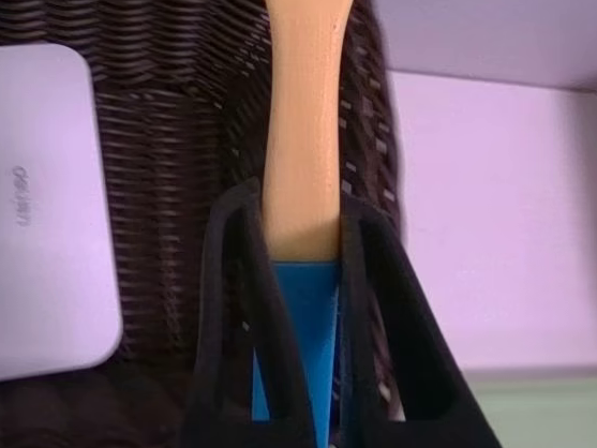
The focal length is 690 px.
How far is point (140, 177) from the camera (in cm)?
31.6
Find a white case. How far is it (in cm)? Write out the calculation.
Pixel: (27, 257)
Edge pixels: (2, 47), (41, 373)
Span in pixels = √((41 - 2)² + (373 - 47)²) = 328 px
Real span ≈ 13.4 cm
Distance = focal length · real span / span in pixels = 690 · 13.4 / 328 = 28.2 cm
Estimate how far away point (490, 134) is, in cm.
39.1
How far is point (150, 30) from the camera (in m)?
0.29
